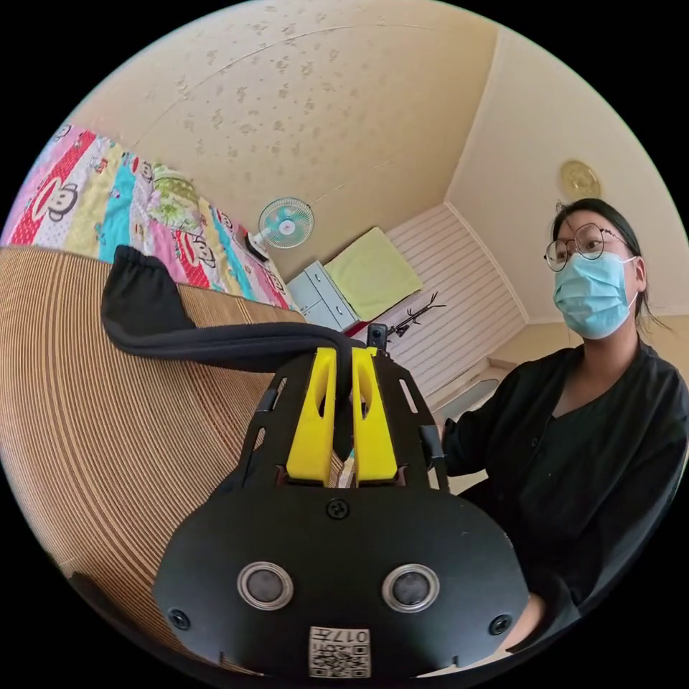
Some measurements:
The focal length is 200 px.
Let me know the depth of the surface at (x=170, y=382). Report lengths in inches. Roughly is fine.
12 inches

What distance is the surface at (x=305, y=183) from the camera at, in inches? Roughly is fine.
44 inches

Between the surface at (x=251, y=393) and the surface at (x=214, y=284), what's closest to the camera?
the surface at (x=251, y=393)

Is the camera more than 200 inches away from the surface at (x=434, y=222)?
no

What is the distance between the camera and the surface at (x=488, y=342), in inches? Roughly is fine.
98 inches

